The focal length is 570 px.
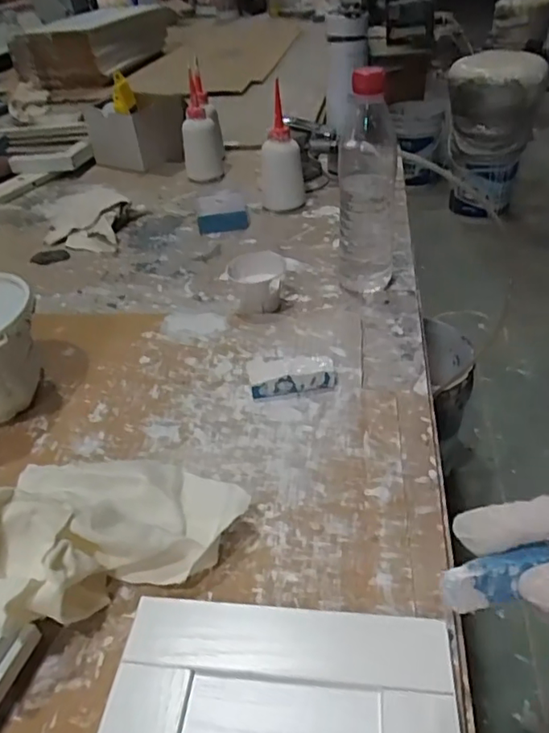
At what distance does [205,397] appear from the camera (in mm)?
499

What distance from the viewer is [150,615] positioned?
0.327m

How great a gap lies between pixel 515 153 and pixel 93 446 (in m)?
2.330

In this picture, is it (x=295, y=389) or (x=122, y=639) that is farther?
(x=295, y=389)

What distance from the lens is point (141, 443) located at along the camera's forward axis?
1.515 ft

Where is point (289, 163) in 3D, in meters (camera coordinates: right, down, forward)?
(0.021, -0.288, 0.803)

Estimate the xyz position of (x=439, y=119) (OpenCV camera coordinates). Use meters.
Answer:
(0.760, -1.139, 2.614)

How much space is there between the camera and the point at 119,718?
29.2 centimetres

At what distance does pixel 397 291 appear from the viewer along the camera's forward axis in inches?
24.52

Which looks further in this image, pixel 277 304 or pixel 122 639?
pixel 277 304

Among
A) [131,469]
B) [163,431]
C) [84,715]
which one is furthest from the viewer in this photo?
[163,431]

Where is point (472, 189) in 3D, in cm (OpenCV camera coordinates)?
(85.5, -76.5, 245.1)

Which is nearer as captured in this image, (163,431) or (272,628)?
(272,628)

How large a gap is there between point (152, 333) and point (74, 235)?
287mm

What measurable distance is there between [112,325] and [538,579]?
471 mm

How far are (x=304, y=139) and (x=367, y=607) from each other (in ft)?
2.307

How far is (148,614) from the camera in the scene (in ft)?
1.078

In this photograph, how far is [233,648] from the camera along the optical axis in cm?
31.1

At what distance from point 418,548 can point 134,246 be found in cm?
56.7

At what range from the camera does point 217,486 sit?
408 mm

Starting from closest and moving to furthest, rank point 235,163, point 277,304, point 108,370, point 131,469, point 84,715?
point 84,715 → point 131,469 → point 108,370 → point 277,304 → point 235,163

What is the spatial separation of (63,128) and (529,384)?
1391mm

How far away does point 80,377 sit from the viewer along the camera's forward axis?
53.9 cm
